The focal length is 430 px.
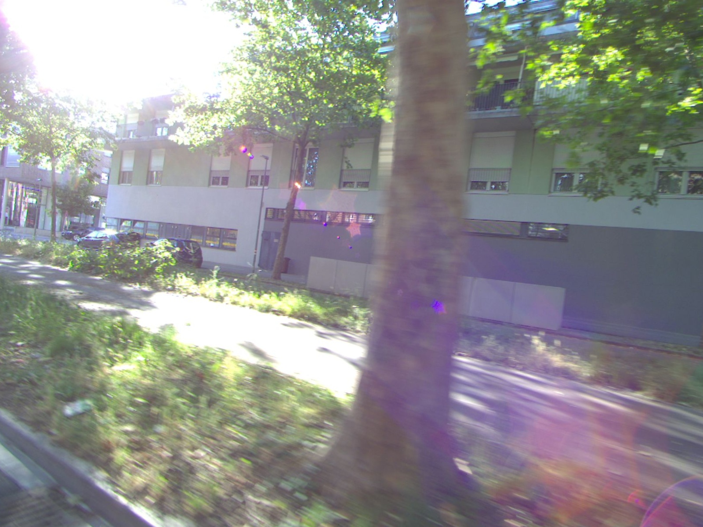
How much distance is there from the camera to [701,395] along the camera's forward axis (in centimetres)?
509

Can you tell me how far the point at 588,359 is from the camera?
6.77 meters

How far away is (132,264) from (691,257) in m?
19.1

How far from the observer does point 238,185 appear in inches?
1163

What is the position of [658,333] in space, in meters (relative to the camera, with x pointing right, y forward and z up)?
(11.18, 15.11, -2.43)

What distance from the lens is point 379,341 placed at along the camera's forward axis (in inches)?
273

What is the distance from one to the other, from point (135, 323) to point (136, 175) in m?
34.8

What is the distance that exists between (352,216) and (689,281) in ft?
53.0

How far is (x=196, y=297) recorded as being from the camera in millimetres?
9873

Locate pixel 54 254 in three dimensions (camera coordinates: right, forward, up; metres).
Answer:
(-9.67, 14.75, 0.28)

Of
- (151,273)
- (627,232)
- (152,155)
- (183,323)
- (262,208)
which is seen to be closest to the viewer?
(183,323)

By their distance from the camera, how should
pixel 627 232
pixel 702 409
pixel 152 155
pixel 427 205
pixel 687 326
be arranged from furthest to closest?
pixel 152 155 > pixel 627 232 > pixel 687 326 > pixel 702 409 > pixel 427 205

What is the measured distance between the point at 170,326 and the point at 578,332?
11.9 meters

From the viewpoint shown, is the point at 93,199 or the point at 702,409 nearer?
the point at 702,409

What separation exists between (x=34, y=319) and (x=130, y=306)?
2013mm

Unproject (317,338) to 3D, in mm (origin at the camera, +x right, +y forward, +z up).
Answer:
(-516, 6712, -1118)

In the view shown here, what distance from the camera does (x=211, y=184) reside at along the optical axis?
1234 inches

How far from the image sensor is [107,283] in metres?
10.8

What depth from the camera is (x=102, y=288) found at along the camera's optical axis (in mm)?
9817

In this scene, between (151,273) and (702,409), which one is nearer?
(702,409)

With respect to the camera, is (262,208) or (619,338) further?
(262,208)

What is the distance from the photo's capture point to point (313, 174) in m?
26.1

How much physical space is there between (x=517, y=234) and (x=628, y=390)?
1461 cm
